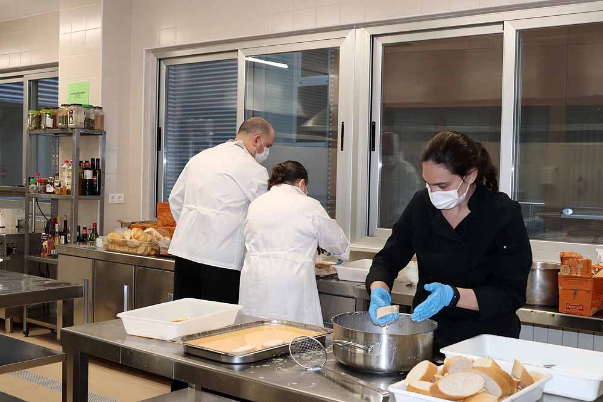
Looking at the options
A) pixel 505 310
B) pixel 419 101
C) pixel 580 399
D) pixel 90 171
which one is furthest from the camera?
pixel 90 171

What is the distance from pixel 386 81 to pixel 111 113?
7.96ft

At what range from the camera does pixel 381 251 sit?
2.41 m

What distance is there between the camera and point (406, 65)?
13.4 ft

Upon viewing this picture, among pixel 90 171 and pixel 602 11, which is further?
pixel 90 171

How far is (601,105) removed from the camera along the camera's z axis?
11.2 feet

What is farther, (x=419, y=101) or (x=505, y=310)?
(x=419, y=101)

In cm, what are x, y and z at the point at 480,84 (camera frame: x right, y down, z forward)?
(108, -70, 381)

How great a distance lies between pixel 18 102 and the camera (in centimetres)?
665

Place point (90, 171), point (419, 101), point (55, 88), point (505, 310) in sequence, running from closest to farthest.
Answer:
1. point (505, 310)
2. point (419, 101)
3. point (90, 171)
4. point (55, 88)

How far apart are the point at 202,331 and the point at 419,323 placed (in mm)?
695

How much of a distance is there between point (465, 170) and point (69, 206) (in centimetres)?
435

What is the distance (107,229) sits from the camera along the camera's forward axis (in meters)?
5.35

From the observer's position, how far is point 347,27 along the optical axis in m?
4.22

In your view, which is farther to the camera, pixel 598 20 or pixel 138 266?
pixel 138 266

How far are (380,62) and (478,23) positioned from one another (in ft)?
2.27

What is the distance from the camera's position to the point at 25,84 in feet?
21.1

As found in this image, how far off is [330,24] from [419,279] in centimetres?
244

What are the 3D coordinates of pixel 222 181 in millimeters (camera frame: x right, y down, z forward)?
(-436, -110, 3508)

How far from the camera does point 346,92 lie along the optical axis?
13.9 feet

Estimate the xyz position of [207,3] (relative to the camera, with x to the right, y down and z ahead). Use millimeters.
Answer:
(-726, -1526, 4895)

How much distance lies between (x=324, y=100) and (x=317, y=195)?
67 cm

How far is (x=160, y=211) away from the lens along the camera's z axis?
190 inches
